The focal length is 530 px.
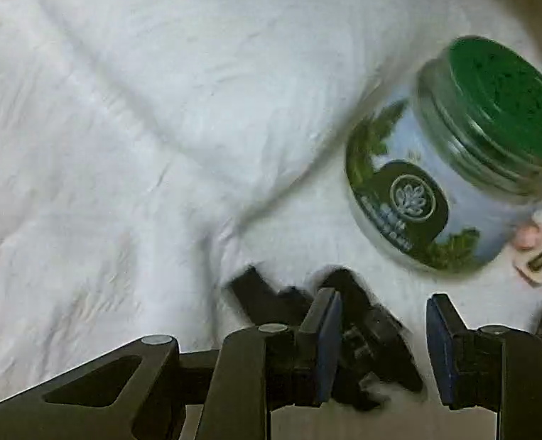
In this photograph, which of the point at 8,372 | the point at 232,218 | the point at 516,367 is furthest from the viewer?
the point at 232,218

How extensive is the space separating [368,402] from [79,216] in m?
0.12

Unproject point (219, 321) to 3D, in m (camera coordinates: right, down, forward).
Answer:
(-0.018, 0.034, 0.177)

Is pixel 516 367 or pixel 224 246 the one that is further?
pixel 224 246

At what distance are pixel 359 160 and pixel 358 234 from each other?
0.099 ft

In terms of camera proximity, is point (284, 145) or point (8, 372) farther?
point (284, 145)

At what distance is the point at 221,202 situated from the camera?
191mm

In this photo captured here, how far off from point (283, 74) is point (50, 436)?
0.18 metres

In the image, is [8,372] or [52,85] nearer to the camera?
[8,372]

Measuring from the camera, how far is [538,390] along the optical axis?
7.4cm

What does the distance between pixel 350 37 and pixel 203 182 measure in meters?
0.11

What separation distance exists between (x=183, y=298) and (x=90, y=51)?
10.9 cm

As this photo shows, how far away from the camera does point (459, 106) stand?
0.17 metres

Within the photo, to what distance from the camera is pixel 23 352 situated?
0.491 feet

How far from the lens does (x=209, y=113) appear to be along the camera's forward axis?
0.670ft

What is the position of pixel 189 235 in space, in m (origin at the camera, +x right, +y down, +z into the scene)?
(-0.028, 0.005, 0.184)

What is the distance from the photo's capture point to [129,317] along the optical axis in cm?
16.9

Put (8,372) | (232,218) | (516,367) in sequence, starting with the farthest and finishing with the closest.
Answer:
1. (232,218)
2. (8,372)
3. (516,367)

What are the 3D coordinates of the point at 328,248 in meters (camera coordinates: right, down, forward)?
(0.022, 0.011, 0.205)

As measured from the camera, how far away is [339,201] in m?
0.22

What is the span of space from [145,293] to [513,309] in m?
0.16

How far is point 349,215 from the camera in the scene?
0.22 metres

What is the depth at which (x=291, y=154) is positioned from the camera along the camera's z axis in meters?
0.20
